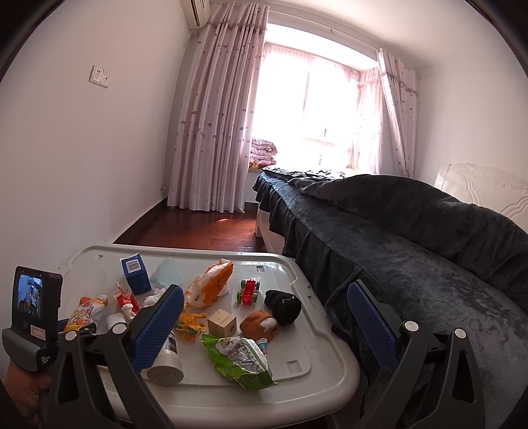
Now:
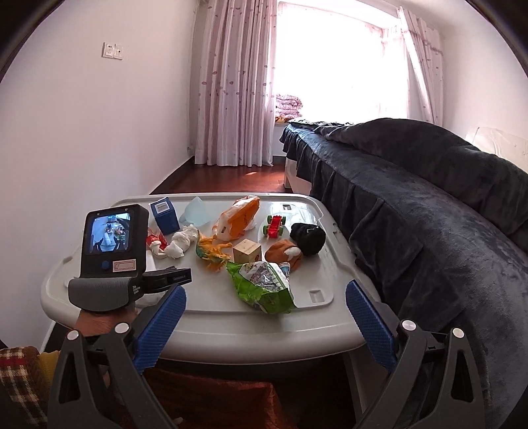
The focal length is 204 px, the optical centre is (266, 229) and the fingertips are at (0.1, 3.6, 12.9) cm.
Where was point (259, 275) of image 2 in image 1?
[236, 352]
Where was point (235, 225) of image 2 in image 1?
[208, 293]
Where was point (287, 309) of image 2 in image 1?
[266, 386]
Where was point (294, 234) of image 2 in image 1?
[269, 302]
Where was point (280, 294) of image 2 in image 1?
[260, 375]
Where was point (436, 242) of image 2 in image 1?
[414, 311]
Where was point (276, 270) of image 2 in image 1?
[253, 348]
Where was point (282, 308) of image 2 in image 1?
[262, 385]
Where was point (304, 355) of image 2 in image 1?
[285, 422]
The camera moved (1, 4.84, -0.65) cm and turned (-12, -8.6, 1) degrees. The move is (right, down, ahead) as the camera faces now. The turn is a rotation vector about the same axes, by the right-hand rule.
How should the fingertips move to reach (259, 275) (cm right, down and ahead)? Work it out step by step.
Match in image 1: (236, 352)
Lens distortion: too large to triangulate
Depth by eye ~ 27.2 cm
Right of the camera ~ -0.9 cm
Down from the camera ~ 6.3 cm
Offset = (right, down, depth) - fingertips = (-0.9, 6.3, 27.2) - (0.1, 3.6, 12.9) = (-1.0, 2.7, 14.3) cm
Would closing now pinch that exact spot? no
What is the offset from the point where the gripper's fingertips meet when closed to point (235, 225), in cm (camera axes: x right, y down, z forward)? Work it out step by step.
Match in image 1: (208, 293)
Lens distortion: too large to triangulate
Depth by eye ~ 38.5 cm
Right of the camera = (x - centre x) * depth / focal length = (235 - 266) * 38.5 / 204 = -5.9 cm
Down from the camera = (y - centre y) * depth / focal length = (225 - 229) * 38.5 / 204 = -0.8 cm
Offset = (right, down, depth) - fingertips = (-5.9, -0.8, 38.5) - (0.1, 3.6, 12.9) = (-6.0, -4.4, 25.6) cm
Would closing now pinch that exact spot? no
